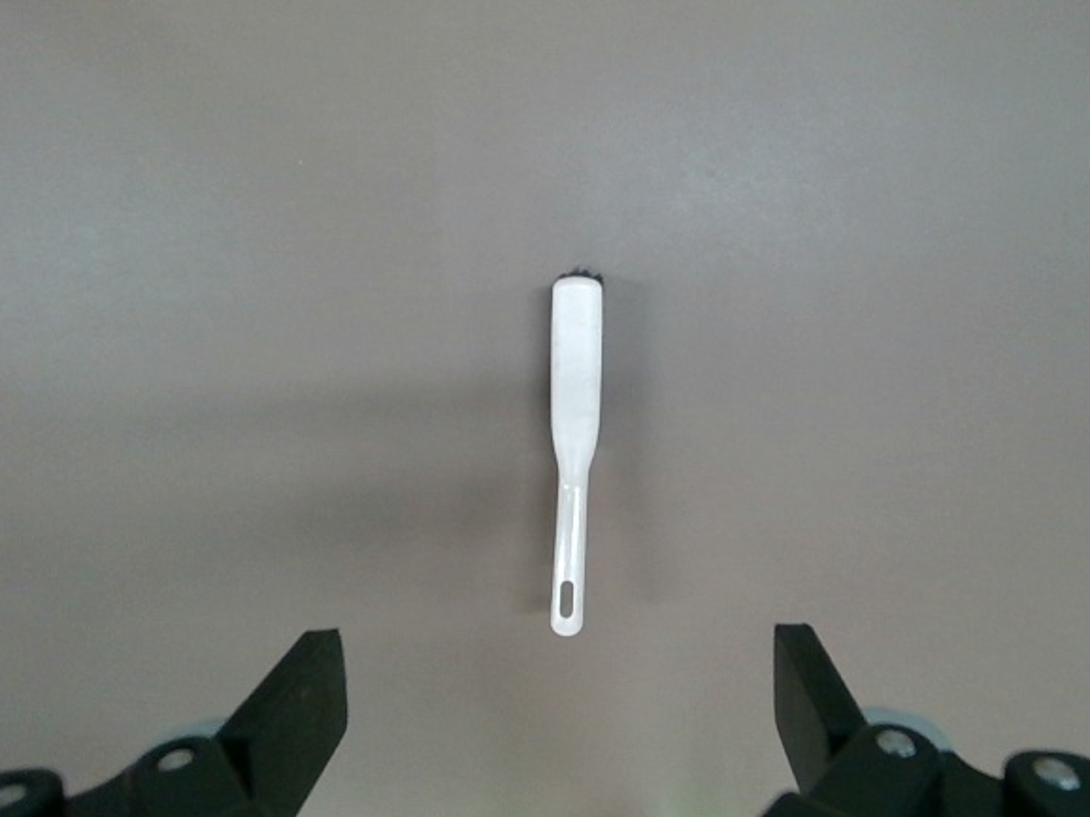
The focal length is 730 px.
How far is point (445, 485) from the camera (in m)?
0.640
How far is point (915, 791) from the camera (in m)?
0.094
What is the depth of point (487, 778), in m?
0.679
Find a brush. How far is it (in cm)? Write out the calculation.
Position in the image: (578, 410)
Opposite edges: (577, 274), (577, 634)
Size in pixels = 634 - 274 = 360 px
Physical size ~ 29.2 cm
Depth = focal length * physical size / size in pixels = 730 * 29.2 / 360 = 59.2 cm
